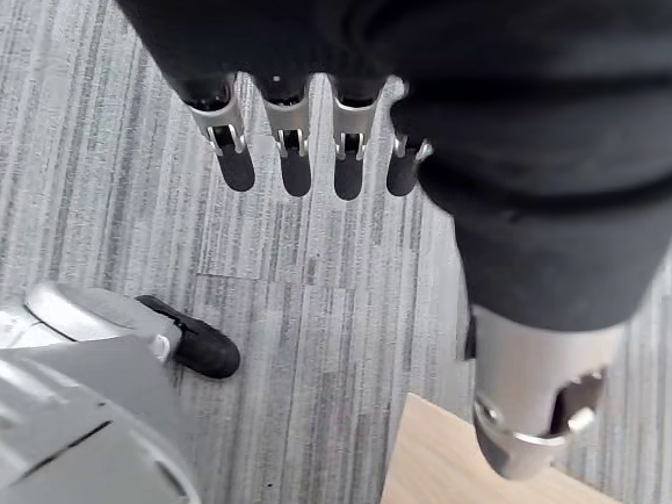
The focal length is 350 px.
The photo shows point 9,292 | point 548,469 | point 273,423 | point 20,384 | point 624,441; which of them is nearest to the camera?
point 20,384

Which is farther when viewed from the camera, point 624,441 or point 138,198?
point 624,441

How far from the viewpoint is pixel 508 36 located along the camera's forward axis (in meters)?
0.040

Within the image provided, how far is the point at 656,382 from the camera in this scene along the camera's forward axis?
939mm

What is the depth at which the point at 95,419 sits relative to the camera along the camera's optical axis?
0.471 ft

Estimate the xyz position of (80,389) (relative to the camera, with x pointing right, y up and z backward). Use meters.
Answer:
(-0.112, -0.061, -0.154)

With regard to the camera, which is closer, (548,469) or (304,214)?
(548,469)

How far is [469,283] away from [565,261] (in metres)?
0.017

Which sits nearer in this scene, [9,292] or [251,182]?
[251,182]

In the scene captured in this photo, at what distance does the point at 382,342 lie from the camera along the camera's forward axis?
667 mm

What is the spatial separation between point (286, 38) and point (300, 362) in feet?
1.960

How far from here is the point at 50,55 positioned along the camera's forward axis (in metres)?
0.523

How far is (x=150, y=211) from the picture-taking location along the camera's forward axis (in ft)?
1.804

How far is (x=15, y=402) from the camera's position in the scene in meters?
0.128

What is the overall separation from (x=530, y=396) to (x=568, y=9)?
5.4 cm

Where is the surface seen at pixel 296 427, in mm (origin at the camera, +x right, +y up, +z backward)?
(-67, -301, -598)

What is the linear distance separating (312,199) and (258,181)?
3.98 inches

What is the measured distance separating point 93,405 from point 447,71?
0.590ft

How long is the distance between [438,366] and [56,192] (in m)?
0.713

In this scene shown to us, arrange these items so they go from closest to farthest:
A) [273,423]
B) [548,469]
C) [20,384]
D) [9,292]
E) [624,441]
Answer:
[20,384], [548,469], [9,292], [273,423], [624,441]

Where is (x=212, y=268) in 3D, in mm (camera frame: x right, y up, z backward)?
(-201, -27, -574)

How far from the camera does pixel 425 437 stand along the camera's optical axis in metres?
0.534

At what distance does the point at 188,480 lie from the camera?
16.2 centimetres
